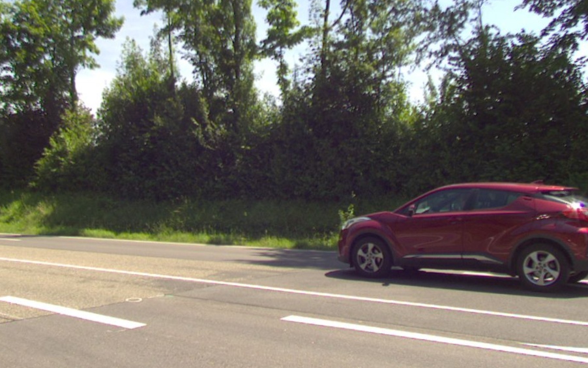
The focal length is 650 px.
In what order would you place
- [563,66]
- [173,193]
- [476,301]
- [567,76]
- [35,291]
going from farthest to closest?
[173,193] > [567,76] > [563,66] > [35,291] > [476,301]

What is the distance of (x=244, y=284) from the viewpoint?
10265mm

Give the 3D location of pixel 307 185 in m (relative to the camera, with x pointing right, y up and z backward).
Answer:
(0.42, -0.07, -22.72)

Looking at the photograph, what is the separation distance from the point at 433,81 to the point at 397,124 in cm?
243

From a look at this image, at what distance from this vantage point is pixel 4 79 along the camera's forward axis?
108 ft

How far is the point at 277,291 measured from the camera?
9.25 metres

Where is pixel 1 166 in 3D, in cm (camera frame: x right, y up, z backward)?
(-1695, 96, -3615)

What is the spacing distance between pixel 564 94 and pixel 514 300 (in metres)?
11.9

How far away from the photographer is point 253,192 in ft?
81.3

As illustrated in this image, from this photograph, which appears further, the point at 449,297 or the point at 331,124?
the point at 331,124

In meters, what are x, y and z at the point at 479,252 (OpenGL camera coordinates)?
(2.70, -0.99, -9.92)

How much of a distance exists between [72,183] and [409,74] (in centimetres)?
1793

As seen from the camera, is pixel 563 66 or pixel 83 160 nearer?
pixel 563 66

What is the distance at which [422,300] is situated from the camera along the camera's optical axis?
29.0 feet

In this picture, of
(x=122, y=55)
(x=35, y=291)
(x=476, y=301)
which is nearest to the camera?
(x=476, y=301)

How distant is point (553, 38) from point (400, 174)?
578 cm

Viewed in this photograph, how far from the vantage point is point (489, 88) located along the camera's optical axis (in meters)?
21.0

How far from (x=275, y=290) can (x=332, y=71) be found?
15500 millimetres

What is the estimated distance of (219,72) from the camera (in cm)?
2734

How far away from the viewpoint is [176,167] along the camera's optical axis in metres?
26.8

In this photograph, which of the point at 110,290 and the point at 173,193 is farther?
the point at 173,193

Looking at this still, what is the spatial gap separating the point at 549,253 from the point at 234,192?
1685 centimetres

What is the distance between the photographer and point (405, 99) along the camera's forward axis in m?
22.5
